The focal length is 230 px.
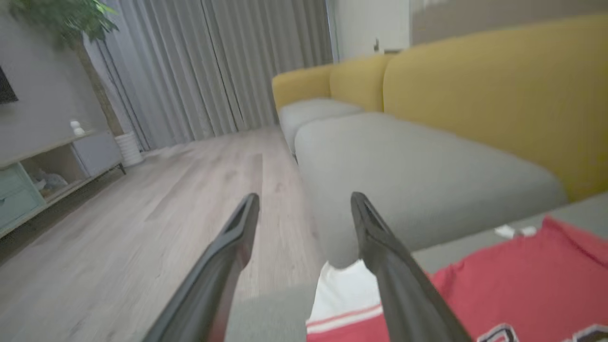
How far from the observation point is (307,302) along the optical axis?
31.4 centimetres

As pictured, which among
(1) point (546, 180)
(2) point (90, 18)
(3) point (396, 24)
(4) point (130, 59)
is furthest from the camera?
(4) point (130, 59)

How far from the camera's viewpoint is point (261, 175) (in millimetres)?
1712

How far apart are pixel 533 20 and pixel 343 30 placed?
7.221 feet

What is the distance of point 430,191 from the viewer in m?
0.521

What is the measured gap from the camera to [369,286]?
0.310 metres

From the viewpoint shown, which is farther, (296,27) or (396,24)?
(296,27)

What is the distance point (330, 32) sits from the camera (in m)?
3.092

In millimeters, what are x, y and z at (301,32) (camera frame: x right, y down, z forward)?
(-21, -1990, 3071)

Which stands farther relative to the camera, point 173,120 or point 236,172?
point 173,120

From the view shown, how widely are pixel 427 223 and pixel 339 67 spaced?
6.793 feet

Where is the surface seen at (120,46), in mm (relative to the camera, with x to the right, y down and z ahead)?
(-2277, -1675, 2780)

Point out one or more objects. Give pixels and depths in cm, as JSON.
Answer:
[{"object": "jersey", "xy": [513, 280], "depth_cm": 26.8}]

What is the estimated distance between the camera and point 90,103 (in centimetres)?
247.0

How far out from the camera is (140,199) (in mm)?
1672

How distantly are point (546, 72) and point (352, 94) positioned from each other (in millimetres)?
1424

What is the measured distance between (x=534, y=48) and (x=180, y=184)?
6.754ft

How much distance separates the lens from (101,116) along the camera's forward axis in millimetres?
2600
